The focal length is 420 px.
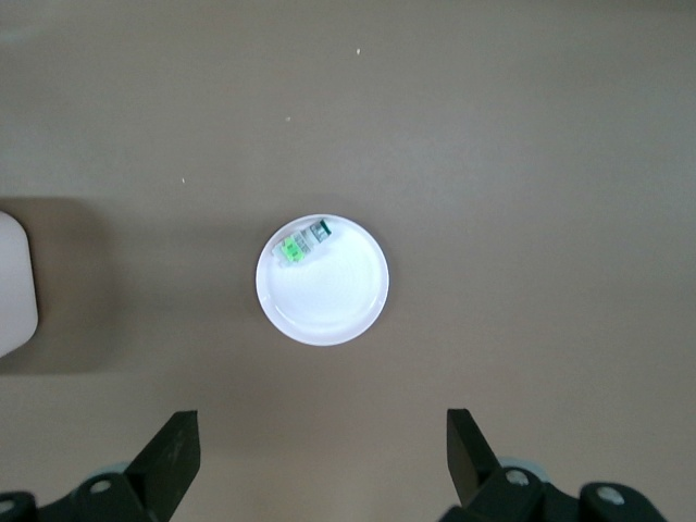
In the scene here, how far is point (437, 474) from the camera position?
652 mm

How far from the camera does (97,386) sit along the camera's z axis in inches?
24.51

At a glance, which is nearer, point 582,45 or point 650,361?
point 582,45

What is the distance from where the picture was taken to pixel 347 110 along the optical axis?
0.567 metres

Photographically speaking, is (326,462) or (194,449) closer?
(194,449)

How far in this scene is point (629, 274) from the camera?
607 millimetres

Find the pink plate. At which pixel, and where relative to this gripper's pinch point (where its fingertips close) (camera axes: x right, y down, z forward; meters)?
(326, 299), offset (-0.023, -0.007, 0.442)

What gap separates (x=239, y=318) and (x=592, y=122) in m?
0.564

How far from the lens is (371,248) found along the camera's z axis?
1.941ft

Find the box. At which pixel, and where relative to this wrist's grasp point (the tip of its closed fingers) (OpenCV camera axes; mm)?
(13, 286), offset (-426, -29, 376)

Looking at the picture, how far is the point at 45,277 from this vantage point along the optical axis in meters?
0.596

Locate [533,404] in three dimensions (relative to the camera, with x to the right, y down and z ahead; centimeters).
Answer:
(27.8, 21.5, 63.6)

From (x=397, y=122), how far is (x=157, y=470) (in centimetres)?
53.1

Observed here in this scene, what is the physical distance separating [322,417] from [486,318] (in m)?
0.286

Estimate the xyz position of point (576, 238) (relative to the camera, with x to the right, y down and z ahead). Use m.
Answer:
(0.324, -0.034, 0.598)

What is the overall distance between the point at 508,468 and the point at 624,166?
61.6 cm

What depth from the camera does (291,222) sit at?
571 millimetres

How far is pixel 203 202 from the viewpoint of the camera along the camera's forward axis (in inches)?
22.98

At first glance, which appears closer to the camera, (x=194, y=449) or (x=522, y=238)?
(x=194, y=449)
